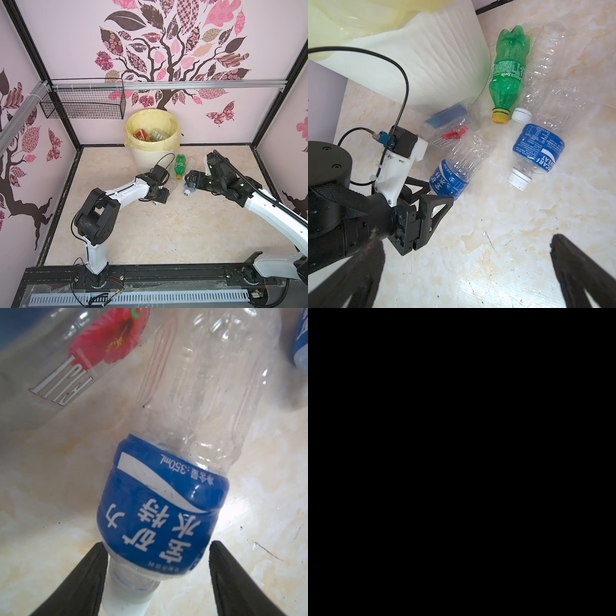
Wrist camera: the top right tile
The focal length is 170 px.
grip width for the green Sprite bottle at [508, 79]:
5.3 cm.
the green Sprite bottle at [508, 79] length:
16.5 cm.
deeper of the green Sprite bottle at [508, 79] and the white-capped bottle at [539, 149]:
The green Sprite bottle.
